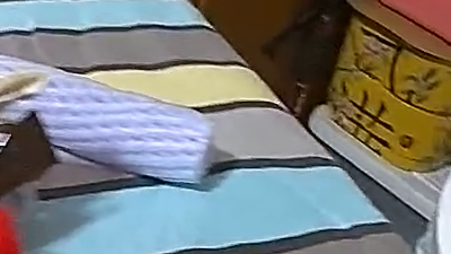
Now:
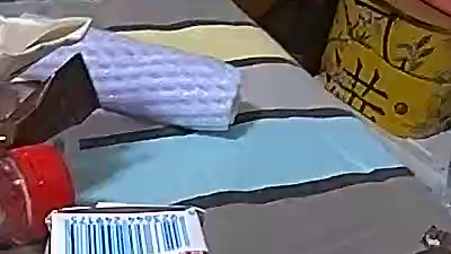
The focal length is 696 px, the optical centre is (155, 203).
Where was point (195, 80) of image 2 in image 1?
[166, 130]
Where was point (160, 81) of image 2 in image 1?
[130, 131]
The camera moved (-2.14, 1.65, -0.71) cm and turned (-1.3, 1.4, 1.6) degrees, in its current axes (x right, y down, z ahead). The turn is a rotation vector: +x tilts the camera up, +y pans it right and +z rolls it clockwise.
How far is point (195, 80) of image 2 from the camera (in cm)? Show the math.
Same point in image 1: (166, 130)
Lens distortion: small
Corrected for the turn = (166, 130) rotated by (1.3, -1.4, -1.6) degrees = (147, 114)
Shift in x = 147 - 195 = -48 px
Pixels from centre = 147 - 155 = -8 px
Depth = (focal length * move right - pixels from centre * move ahead) / shift = (696 * (-2.14) - (-8) * (-0.71)) / (-48) = (-1489.44 - 5.68) / (-48) = -1495.12 / (-48) = 31.1 cm
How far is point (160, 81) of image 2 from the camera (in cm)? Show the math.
Same point in image 1: (130, 131)
Lens distortion: small
Corrected for the turn = (130, 131) rotated by (1.3, -1.4, -1.6) degrees = (111, 116)
Shift in x = 111 - 160 = -49 px
Pixels from centre = 111 - 155 = -44 px
Depth = (focal length * move right - pixels from centre * move ahead) / shift = (696 * (-2.14) - (-44) * (-0.71)) / (-49) = (-1489.44 - 31.24) / (-49) = -1520.68 / (-49) = 31.0 cm
